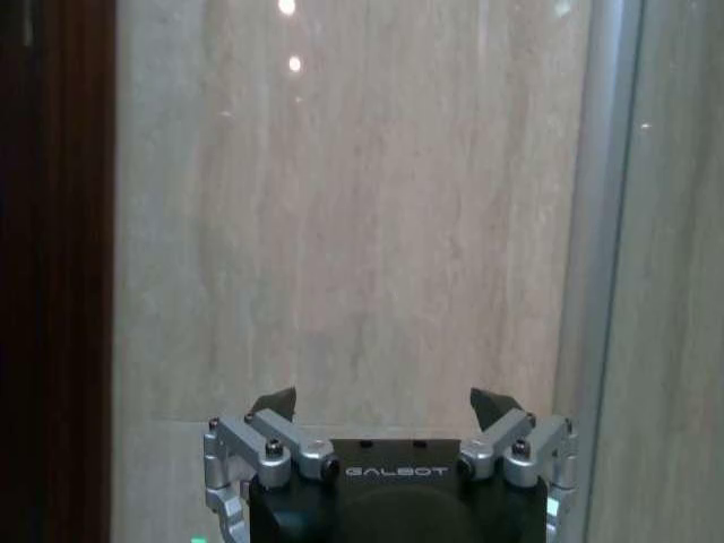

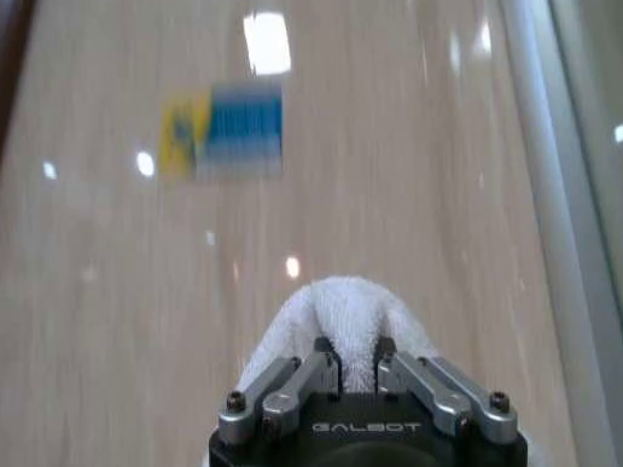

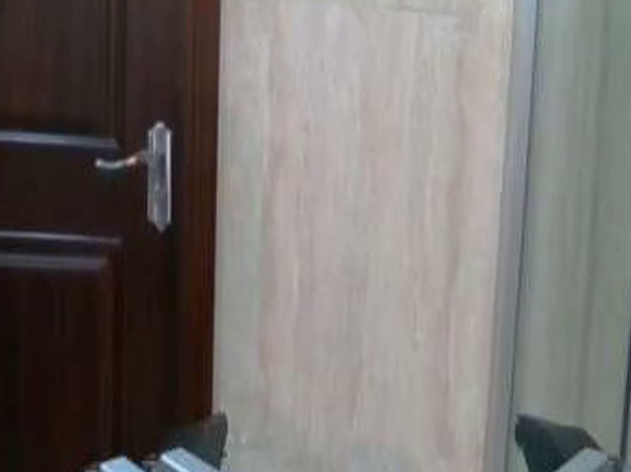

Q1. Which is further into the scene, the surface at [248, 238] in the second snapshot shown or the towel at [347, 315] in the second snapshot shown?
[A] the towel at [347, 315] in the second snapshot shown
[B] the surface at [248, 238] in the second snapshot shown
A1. [B] the surface at [248, 238] in the second snapshot shown

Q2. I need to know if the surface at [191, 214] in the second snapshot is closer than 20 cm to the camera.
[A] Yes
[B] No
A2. [B] No

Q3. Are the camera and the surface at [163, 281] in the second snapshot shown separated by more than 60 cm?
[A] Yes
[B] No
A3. [B] No

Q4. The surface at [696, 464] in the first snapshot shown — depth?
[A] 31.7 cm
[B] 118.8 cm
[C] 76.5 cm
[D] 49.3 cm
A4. [D] 49.3 cm

